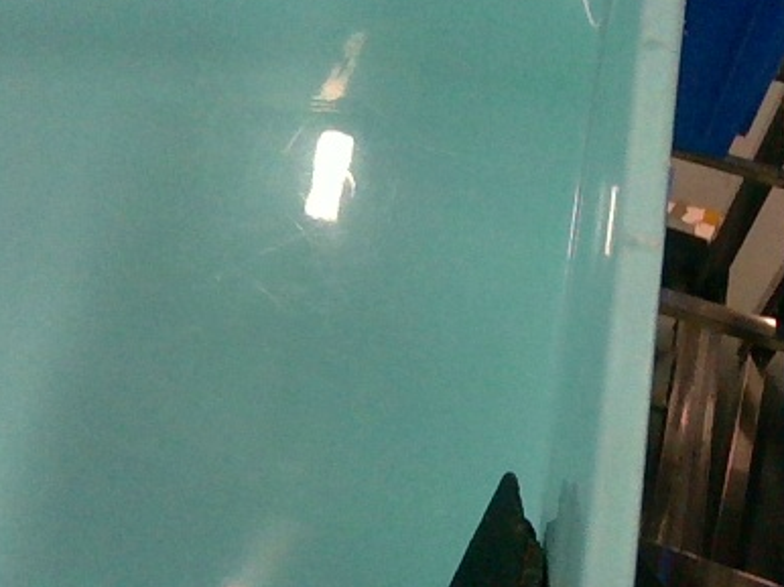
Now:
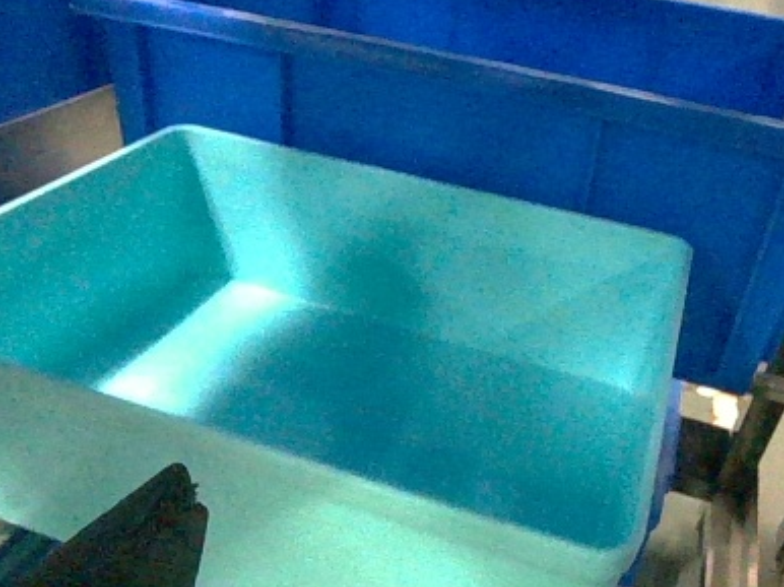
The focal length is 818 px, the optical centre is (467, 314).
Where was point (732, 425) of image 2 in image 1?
[709, 236]
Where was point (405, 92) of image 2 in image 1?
out of view
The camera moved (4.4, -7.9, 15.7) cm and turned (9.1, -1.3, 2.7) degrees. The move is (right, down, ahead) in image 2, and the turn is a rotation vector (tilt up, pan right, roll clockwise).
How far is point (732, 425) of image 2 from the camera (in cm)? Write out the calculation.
In image 1: (709, 236)
Lens distortion: small
Corrected for the turn = (709, 236) rotated by (-9.1, 1.3, -2.7) degrees = (728, 354)
Shift in y = 354 - 425 = -71 px
Pixels from centre = 354 - 314 = 40 px
Depth = (focal length * move down - pixels from centre * move ahead) / shift = (818 * (-7.9) - 40 * 15.7) / (-71) = (-6462.2 - 628) / (-71) = -7090.2 / (-71) = 99.9 cm
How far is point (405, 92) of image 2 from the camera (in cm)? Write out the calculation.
In image 1: out of view, so can't triangulate
Depth: about 46.4 cm
